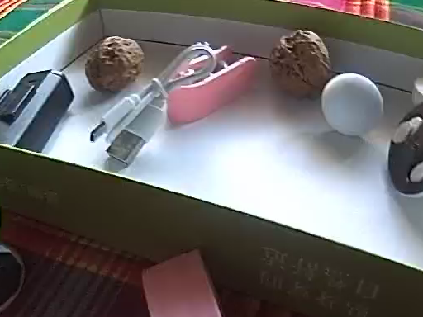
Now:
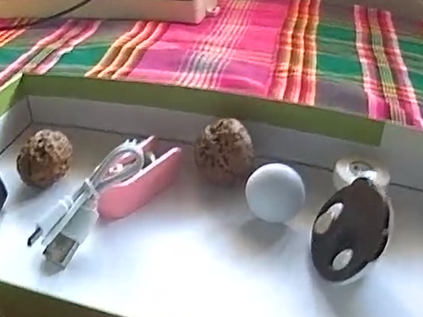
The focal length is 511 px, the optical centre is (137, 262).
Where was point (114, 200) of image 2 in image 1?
[184, 101]
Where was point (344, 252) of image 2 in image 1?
[422, 164]
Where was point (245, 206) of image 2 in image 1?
[321, 117]
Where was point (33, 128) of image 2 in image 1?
[103, 38]
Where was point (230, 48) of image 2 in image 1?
out of view
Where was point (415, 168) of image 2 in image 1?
out of view
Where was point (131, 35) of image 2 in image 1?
out of view
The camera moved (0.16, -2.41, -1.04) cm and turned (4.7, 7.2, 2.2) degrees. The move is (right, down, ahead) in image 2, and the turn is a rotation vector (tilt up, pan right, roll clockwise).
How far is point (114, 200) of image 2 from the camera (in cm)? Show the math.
Match in image 1: (184, 101)
Lens distortion: too large to triangulate
Depth ≈ 22.7 cm
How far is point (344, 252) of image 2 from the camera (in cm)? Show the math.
Match in image 1: (422, 164)
Lens distortion: too large to triangulate
Depth ≈ 18.8 cm
